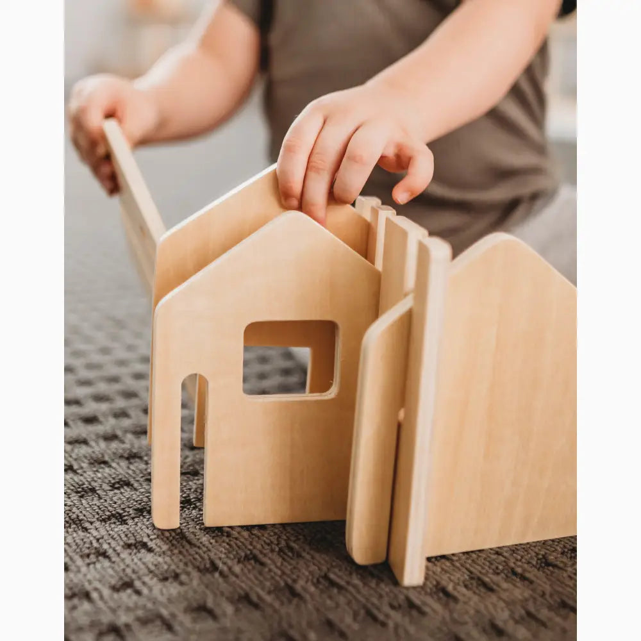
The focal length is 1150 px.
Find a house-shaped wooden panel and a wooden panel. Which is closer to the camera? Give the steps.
House-shaped wooden panel: at (240, 424), depth ≈ 58.3 cm
Wooden panel: at (419, 415), depth ≈ 52.9 cm
Compare the depths: 52.9 < 58.3
Answer: wooden panel
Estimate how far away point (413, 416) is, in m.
0.534
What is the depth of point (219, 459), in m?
0.584
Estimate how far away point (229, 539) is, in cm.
58.6
